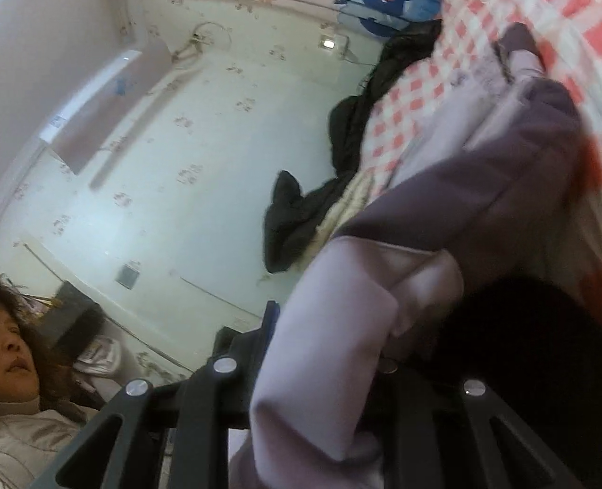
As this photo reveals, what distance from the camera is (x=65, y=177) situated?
111.1 centimetres

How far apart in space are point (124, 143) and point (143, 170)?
252 millimetres

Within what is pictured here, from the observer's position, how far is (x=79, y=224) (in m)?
1.034

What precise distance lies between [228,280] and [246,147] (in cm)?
63.9

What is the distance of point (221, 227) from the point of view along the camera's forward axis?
1.144 m

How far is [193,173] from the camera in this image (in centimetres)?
122.1

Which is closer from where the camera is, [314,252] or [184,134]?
[314,252]

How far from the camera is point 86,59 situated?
3.936ft

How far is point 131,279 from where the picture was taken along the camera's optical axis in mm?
1003

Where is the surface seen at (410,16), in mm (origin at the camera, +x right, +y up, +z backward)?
(462, 966, -886)

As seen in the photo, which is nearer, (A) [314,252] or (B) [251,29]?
(A) [314,252]

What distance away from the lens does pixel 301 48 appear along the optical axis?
135.2 centimetres

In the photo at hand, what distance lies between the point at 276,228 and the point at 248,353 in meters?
0.775

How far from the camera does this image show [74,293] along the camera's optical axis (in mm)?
832

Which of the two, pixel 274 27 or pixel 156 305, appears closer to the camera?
pixel 156 305

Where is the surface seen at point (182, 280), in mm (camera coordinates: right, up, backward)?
(-451, -138, -1044)

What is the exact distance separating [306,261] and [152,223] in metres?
0.685

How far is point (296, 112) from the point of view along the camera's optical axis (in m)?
1.425

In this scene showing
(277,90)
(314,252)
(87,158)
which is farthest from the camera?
(277,90)

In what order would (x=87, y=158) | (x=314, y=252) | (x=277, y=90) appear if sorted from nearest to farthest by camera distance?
(x=314, y=252) < (x=87, y=158) < (x=277, y=90)

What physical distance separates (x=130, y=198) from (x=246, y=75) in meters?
0.991

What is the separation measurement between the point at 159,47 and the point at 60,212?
3.428ft

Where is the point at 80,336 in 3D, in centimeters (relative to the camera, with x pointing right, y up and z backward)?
(-75.6, -31.8, -75.0)
